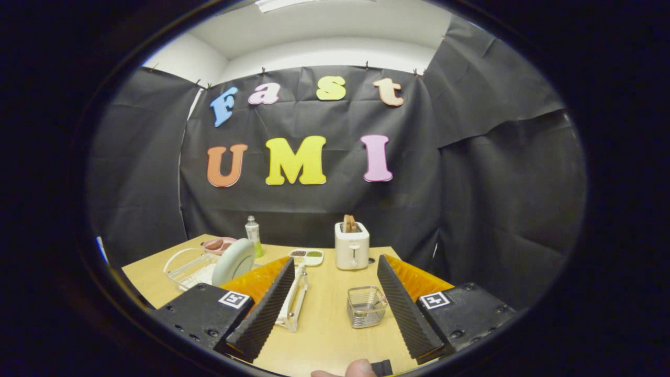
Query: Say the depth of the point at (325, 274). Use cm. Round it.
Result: The point at (325, 274) sits about 56 centimetres away.
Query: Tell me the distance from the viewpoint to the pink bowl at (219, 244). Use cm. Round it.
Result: Roughly 69 centimetres.
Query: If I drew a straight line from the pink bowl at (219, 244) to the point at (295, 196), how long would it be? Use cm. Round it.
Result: Approximately 55 centimetres.
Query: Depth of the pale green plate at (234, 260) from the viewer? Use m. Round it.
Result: 0.29 metres from the camera.
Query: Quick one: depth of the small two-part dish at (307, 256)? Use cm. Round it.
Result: The camera is 69 centimetres from the small two-part dish at (307, 256).
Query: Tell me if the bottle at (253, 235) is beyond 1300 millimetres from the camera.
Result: nope
